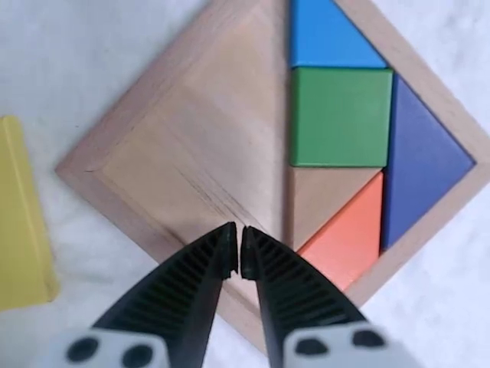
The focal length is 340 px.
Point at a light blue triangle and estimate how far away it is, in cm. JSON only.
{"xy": [329, 34], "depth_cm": 12.2}
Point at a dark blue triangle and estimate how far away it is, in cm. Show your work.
Pixel: (425, 161)
Opposite edges: (387, 161), (471, 168)
Size in pixels = √((471 - 387)² + (168 - 161)²) = 84 px
Physical size ≈ 3.3 cm
Depth = focal length · physical size / size in pixels = 340 · 3.3 / 84 = 13.4 cm
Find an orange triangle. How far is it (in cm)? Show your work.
Pixel: (344, 238)
Opposite edges: (338, 211), (379, 253)
Size in pixels = √((379 - 338)² + (253 - 211)²) = 59 px
Physical size ≈ 2.3 cm
Depth = focal length · physical size / size in pixels = 340 · 2.3 / 59 = 13.3 cm
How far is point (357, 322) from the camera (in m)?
0.079
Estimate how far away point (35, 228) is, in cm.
12.8
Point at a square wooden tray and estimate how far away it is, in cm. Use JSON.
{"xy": [161, 138], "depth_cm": 12.8}
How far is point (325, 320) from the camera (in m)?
0.081
